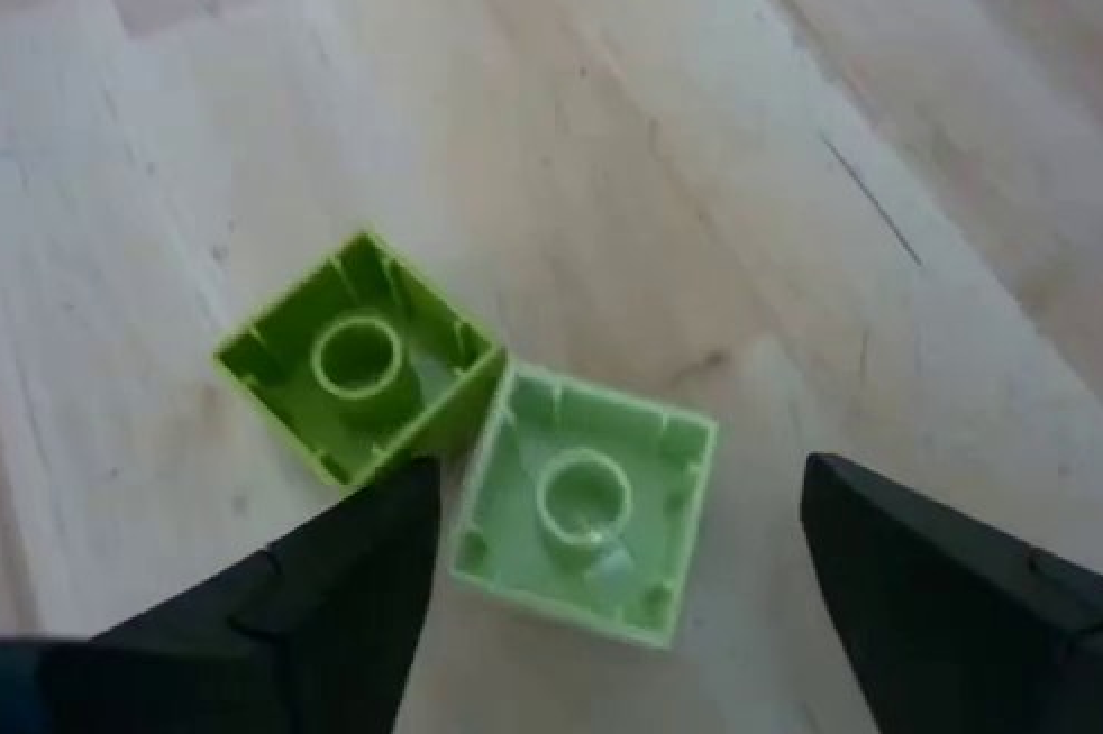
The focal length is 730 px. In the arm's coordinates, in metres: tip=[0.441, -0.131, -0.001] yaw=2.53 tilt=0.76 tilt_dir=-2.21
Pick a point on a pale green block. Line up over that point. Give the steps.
Pale green block: at (580, 501)
Going straight down, the gripper lands at: (628, 484)
Error right in the picture ≈ -0.007 m
Error up in the picture ≈ -0.004 m
Picture right, in the arm's axes = (cos(yaw), sin(yaw)) = (cos(2.53), sin(2.53)) = (-0.819, 0.574)
Picture up, in the arm's axes = (-sin(yaw), cos(yaw)) = (-0.574, -0.819)
Move = error right * picture right + error up * picture up = -0.007 * (-0.819, 0.574) + (-0.004) * (-0.574, -0.819) = (0.008, -0.001) m
Target = tip + move = (0.441, -0.131) + (0.008, -0.001) = (0.449, -0.132) m
Distance to move = sqrt(0.008^2 + (-0.001)^2) = 0.008 m
Lined up to begin with (within 0.02 m)? 0.008 < 0.02, so yes
